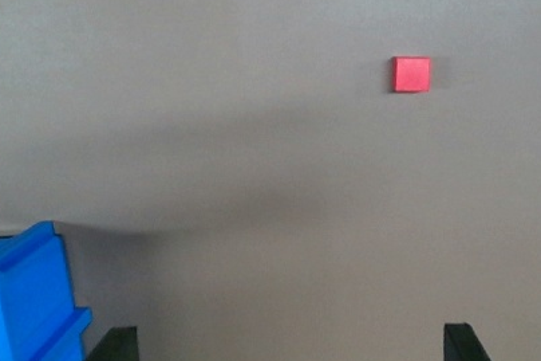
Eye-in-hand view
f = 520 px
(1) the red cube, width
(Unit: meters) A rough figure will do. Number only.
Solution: 0.04
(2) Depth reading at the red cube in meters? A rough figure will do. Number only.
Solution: 0.54
